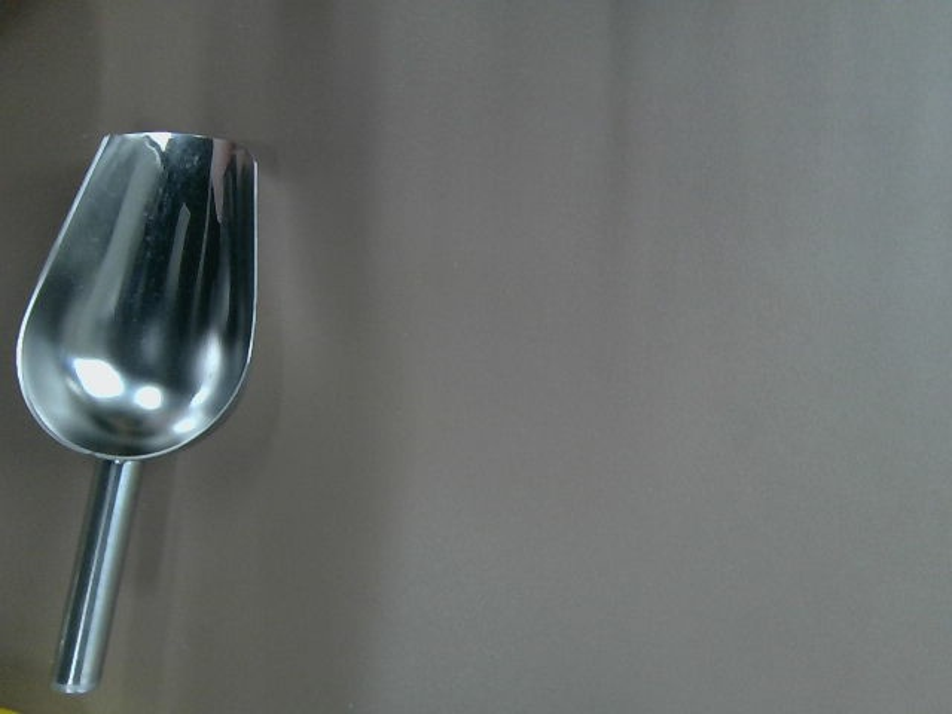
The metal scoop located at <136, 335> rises 54 mm from the tabletop.
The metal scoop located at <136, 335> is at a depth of 285 mm.
